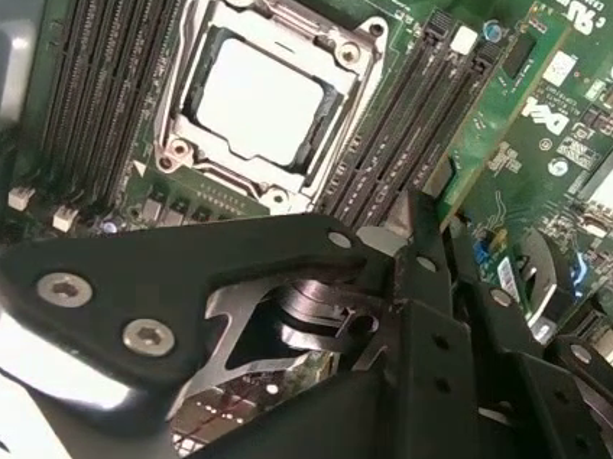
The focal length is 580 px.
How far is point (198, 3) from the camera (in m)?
0.215
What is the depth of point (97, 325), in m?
0.072
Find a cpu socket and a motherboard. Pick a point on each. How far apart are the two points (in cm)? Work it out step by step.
Cpu socket: pixel (269, 88), depth ≈ 22.6 cm
Motherboard: pixel (610, 106), depth ≈ 22.5 cm
Offset across the image ≈ 13.5 cm
Depth offset = 22.6 - 22.5 = 0.1 cm
Total distance = √(offset across the image² + depth offset²) = √(13.5² + 0.1²) = 13.5 cm
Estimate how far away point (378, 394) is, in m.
0.088
